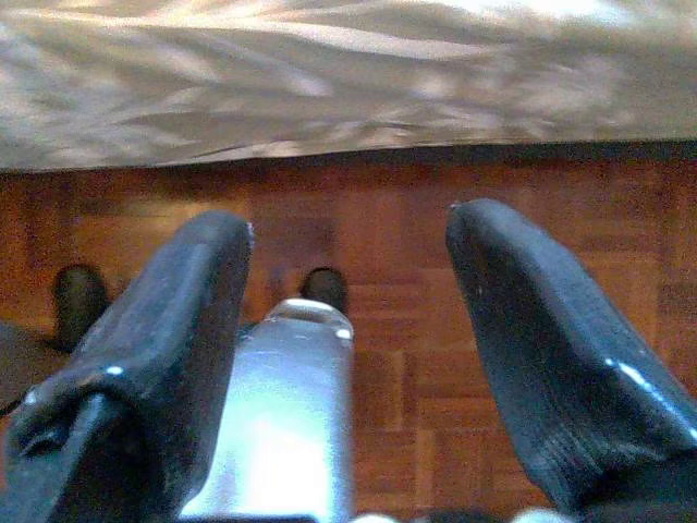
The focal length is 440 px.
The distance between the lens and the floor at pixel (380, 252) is 65.7 cm.
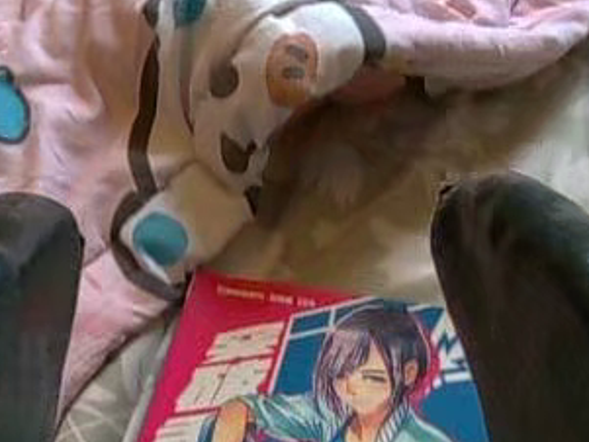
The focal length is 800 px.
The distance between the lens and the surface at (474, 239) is 9.1 cm.
